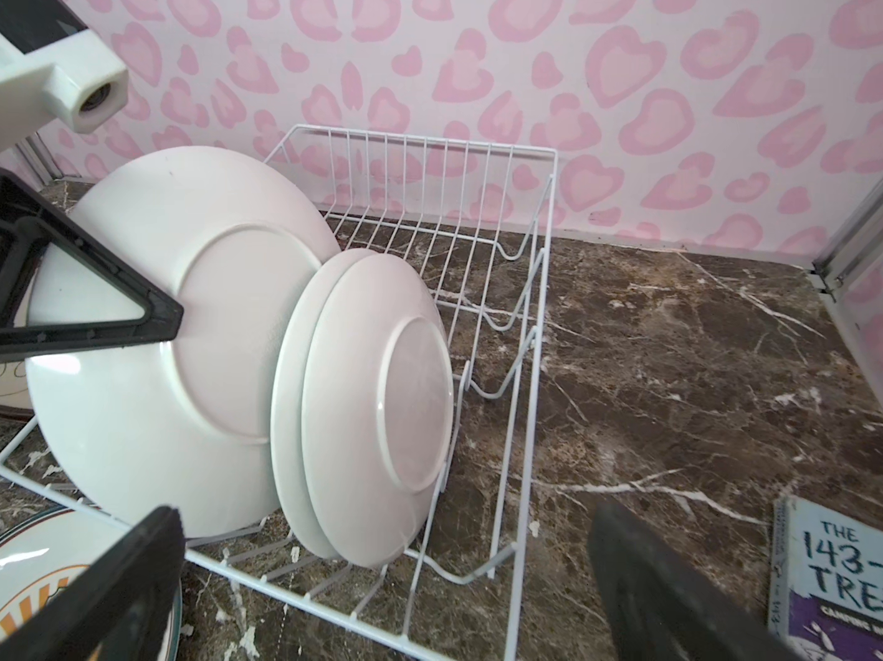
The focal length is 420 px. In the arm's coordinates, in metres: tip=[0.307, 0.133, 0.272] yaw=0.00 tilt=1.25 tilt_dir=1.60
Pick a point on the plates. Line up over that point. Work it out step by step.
Plates: pixel (203, 328)
Going straight down, the gripper lands: below the picture
Error right in the picture ≈ -0.087 m
Error up in the picture ≈ 0.097 m
Picture right, in the arm's axes = (cos(yaw), sin(yaw)) = (cos(0.00), sin(0.00)) = (1.000, 0.000)
Picture up, in the arm's axes = (-sin(yaw), cos(yaw)) = (0.000, 1.000)
Move = error right * picture right + error up * picture up = -0.087 * (1.000, 0.000) + 0.097 * (0.000, 1.000) = (-0.087, 0.097) m
New position = tip + move = (0.307, 0.133) + (-0.087, 0.097) = (0.220, 0.230) m
Distance to move = sqrt((-0.087)^2 + 0.097^2) = 0.130 m
Lined up before the move (within 0.02 m)? 0.130 >= 0.02, so no
